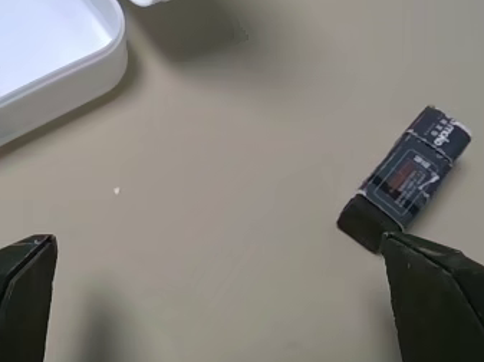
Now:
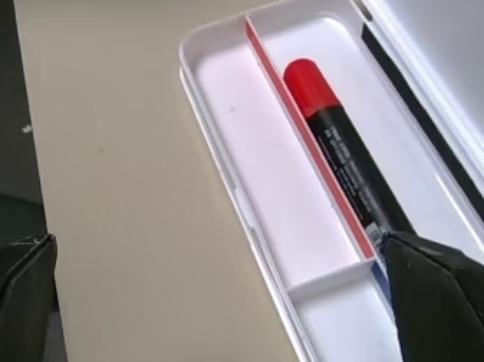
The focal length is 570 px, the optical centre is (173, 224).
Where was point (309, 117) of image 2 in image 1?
out of view
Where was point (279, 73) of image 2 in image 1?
out of view
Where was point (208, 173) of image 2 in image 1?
out of view
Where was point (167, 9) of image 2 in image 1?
out of view
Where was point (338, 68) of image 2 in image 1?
out of view
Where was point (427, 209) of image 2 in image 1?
out of view
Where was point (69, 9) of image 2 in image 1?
out of view
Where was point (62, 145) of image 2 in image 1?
out of view
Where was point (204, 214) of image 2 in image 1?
out of view
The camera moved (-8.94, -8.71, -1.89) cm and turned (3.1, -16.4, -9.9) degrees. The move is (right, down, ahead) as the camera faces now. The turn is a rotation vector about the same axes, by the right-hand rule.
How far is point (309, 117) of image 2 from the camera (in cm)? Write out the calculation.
Same point in image 1: out of view, so can't triangulate
Depth ≈ 23.6 cm
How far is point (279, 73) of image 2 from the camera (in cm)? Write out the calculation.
Same point in image 1: out of view, so can't triangulate
Depth ≈ 24.7 cm
